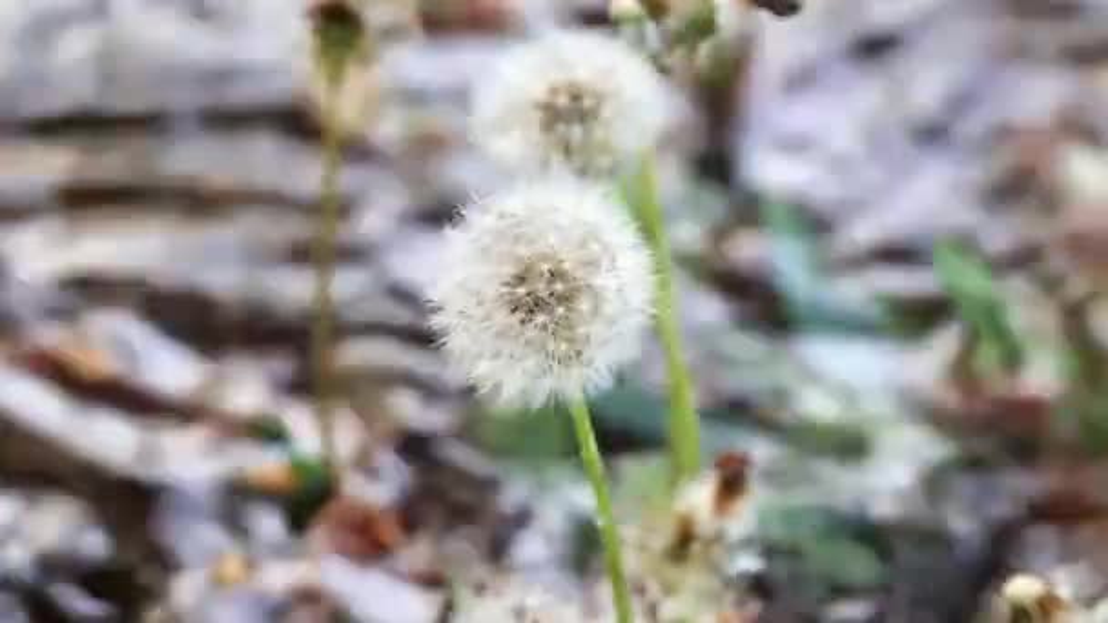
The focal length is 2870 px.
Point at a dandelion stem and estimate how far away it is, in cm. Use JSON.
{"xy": [327, 268], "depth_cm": 69.5}
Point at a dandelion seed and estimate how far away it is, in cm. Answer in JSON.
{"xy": [543, 292], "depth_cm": 54.3}
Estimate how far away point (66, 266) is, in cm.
78.8
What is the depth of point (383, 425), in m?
0.729
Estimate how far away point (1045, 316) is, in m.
0.785
